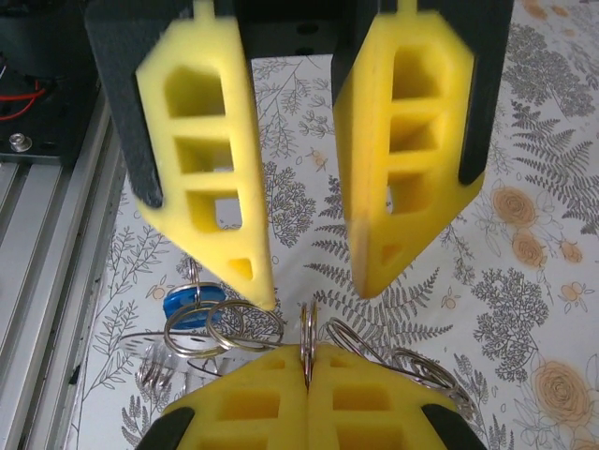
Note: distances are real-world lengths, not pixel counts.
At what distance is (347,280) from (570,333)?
0.560ft

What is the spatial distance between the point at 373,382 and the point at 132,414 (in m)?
0.19

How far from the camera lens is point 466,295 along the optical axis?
26.9 centimetres

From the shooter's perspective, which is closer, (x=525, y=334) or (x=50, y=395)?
(x=50, y=395)

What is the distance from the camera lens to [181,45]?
65 mm

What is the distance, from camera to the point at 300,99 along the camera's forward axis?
33.8 cm

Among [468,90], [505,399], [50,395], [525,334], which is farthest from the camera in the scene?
[525,334]

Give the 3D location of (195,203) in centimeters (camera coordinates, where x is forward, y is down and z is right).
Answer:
(7.8, -0.4, -2.3)

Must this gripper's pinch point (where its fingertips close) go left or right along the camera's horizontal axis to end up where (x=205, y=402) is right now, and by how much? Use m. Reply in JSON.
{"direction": "left", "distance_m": 0.019}

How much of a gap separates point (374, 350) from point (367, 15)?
21.3cm

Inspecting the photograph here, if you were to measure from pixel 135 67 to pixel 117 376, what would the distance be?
0.669 feet

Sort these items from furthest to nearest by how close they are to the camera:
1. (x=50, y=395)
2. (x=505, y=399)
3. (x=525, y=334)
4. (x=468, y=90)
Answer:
(x=525, y=334) → (x=505, y=399) → (x=50, y=395) → (x=468, y=90)

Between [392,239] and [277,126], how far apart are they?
257 millimetres

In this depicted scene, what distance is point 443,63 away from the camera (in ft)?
0.23

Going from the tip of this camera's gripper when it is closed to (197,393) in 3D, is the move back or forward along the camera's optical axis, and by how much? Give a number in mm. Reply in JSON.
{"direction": "back", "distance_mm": 25}

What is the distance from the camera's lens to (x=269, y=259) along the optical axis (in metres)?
0.08

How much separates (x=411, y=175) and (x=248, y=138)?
0.04m

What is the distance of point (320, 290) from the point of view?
256 millimetres

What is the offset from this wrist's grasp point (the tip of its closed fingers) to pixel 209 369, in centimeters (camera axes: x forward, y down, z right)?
(12.8, 5.3, -5.8)

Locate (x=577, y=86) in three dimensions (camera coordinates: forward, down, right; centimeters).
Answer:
(41.0, -15.6, 31.2)

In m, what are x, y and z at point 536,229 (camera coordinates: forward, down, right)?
(0.307, 0.004, 0.199)

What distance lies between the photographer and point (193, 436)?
0.06 m

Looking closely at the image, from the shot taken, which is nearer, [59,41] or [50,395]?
[50,395]

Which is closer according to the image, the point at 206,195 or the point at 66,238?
the point at 206,195

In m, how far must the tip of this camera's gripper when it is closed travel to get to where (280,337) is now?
0.15

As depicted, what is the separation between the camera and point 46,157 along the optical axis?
264 millimetres

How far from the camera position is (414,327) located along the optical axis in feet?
0.83
